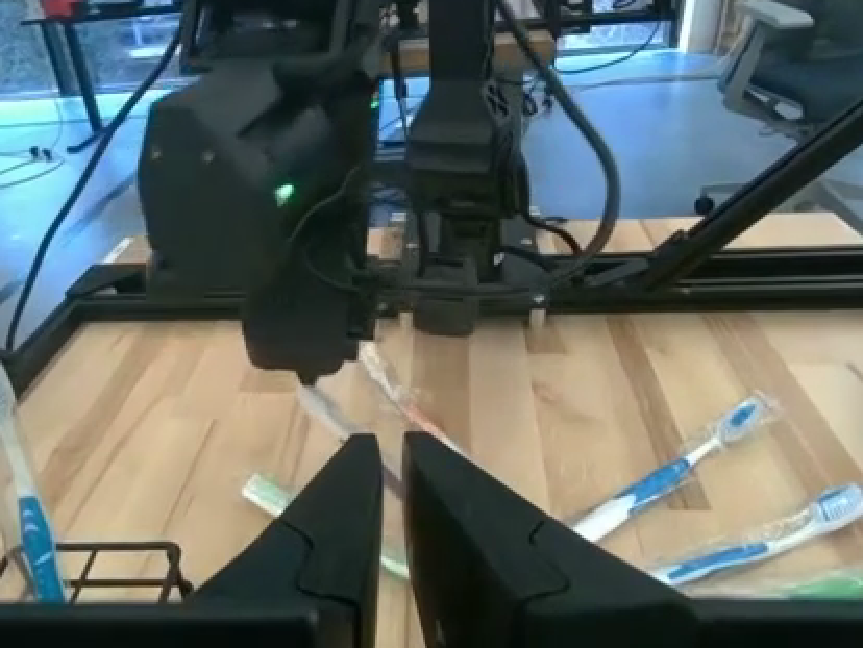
The gripper should point straight at the blue-and-white toothbrush at (x=36, y=534). How far must it move in each in-plane direction?
Answer: 126 millimeters left and 107 millimeters down
What's the forward offset of the blue-and-white toothbrush at (x=36, y=534) from the fingertips along the tool axis?
Answer: 122 millimeters
